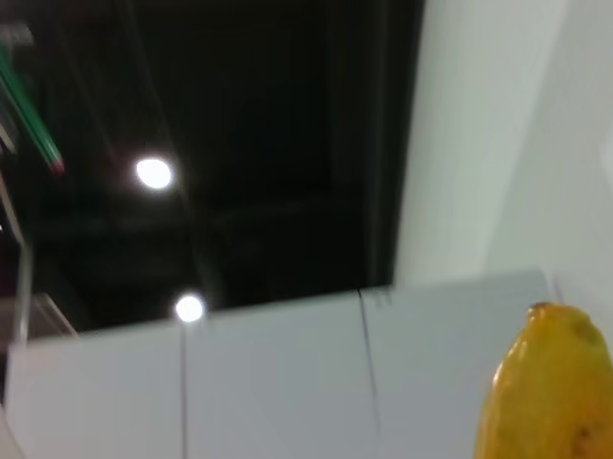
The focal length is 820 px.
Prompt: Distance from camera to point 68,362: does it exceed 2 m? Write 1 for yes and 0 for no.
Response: 0

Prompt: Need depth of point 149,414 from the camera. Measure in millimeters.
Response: 1619 mm

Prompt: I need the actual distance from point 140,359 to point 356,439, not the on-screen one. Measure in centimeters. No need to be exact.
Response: 47 cm

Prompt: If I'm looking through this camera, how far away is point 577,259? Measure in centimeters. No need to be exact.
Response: 133 cm

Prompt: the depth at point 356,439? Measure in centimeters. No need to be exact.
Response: 153 cm

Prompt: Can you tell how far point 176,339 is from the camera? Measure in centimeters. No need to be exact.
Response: 168 cm

